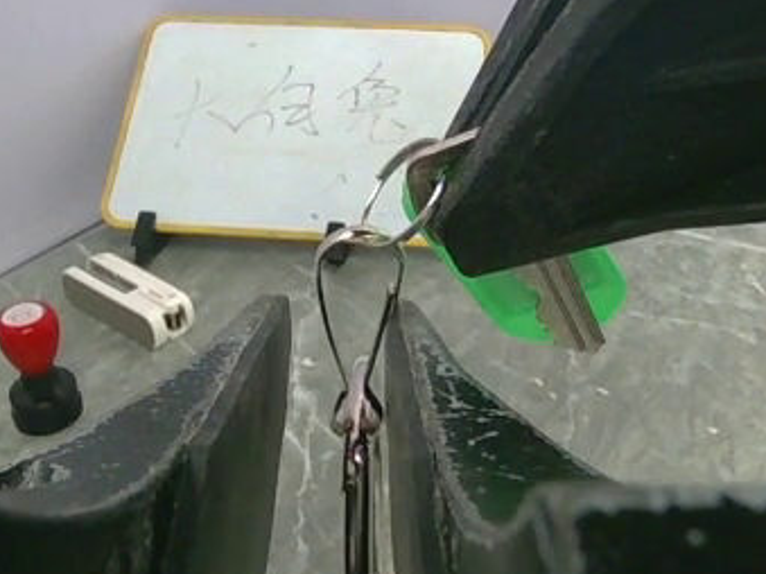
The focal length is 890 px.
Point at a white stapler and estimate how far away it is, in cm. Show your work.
Location: (114, 290)
Endpoints: (110, 328), (143, 269)
Size in the image = √((143 - 110)² + (328 - 269)²) = 68 px
True size ≈ 4.6 cm
Depth = focal length · true size / size in the image = 890 · 4.6 / 68 = 60.2 cm
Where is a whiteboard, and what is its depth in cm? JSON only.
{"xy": [260, 125], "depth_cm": 72.1}
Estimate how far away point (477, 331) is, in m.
0.606
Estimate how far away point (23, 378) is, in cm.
51.7
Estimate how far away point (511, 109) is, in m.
0.106
